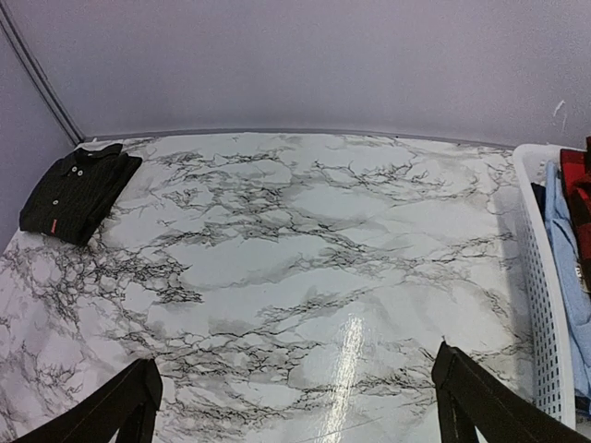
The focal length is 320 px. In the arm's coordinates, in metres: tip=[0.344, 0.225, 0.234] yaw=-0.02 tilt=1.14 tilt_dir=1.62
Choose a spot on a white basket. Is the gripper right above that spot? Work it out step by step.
White basket: at (536, 274)
Spot straight below the gripper: (328, 417)
Gap right in the picture ≈ 0.229 m
Gap up in the picture ≈ 0.094 m
Picture right, in the arm's axes = (cos(yaw), sin(yaw)) = (cos(-0.02), sin(-0.02)) = (1.000, -0.020)
Picture up, in the arm's axes = (-sin(yaw), cos(yaw)) = (0.020, 1.000)
Move = gap right × picture right + gap up × picture up = 0.229 × (1.000, -0.020) + 0.094 × (0.020, 1.000) = (0.231, 0.089) m
Goal = tip + move = (0.344, 0.225) + (0.231, 0.089) = (0.575, 0.314) m
Length of the move = √(0.231² + 0.089²) = 0.248 m
Lined up (within 0.02 m)? 0.248 ≥ 0.02, so no
